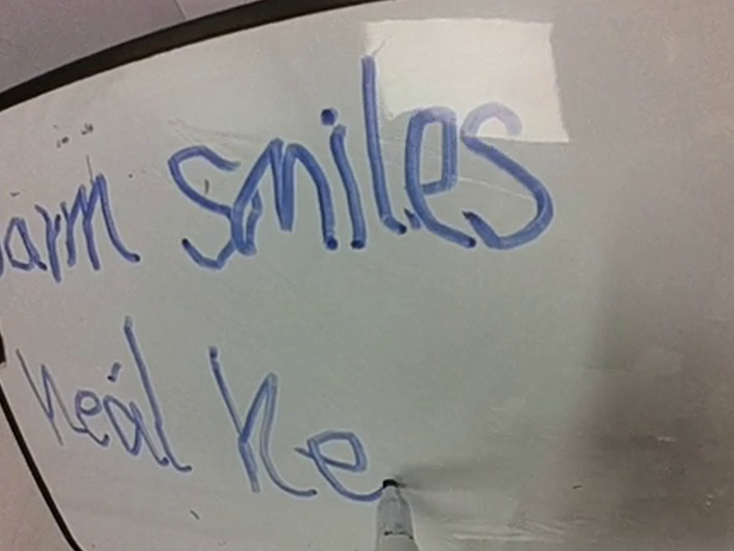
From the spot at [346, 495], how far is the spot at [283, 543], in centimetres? 3.9 cm
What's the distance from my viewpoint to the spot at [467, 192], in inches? 4.6 in
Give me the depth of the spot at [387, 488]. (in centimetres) 15.0 cm
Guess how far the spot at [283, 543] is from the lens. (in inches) 7.0 in
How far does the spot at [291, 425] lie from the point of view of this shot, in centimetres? 15.6 cm
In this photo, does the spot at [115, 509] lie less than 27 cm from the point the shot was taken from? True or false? true
